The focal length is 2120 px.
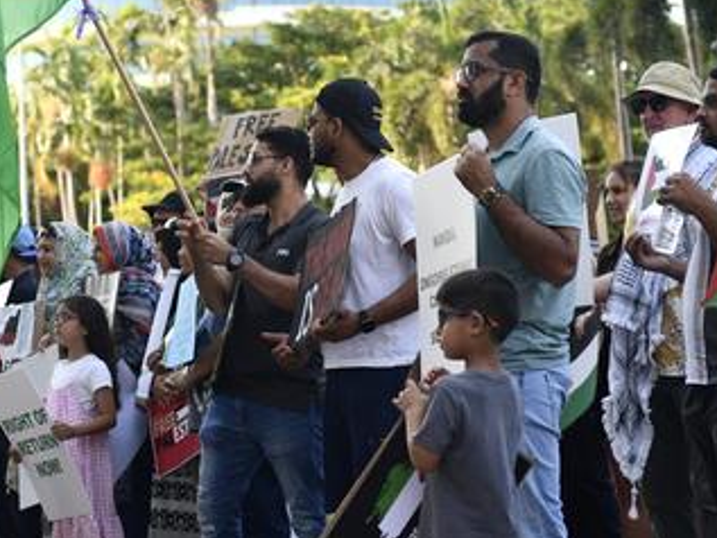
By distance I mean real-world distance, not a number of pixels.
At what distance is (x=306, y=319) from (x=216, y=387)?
73cm

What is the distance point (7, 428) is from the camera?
10.2m

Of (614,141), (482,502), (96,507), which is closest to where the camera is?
(482,502)

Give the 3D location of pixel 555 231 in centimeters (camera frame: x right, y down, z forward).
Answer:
(58, -11, 624)

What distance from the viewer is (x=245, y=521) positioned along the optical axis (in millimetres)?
8386

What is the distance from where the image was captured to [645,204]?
26.2 ft

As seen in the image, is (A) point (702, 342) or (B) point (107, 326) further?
(B) point (107, 326)

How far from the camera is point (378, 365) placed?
7.28 metres

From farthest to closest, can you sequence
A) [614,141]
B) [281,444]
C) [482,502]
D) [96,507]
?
1. [614,141]
2. [96,507]
3. [281,444]
4. [482,502]

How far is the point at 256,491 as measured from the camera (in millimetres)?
8386

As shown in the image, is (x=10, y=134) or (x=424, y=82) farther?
(x=424, y=82)

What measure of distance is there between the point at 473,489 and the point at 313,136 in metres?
2.02

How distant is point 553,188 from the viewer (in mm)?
6303

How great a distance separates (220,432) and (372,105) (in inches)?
55.4

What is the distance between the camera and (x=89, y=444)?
1022cm

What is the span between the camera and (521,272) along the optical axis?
20.9 feet

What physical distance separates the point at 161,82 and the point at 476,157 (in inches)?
2934

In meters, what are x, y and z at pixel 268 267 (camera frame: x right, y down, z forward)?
(-0.34, 0.00, 8.00)

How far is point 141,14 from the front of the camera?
246 feet

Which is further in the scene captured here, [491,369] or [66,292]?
[66,292]

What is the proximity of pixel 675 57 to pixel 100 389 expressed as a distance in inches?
1853

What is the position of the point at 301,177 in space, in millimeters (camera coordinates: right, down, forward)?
(-218, -354, 8173)

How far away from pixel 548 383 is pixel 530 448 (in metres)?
0.23
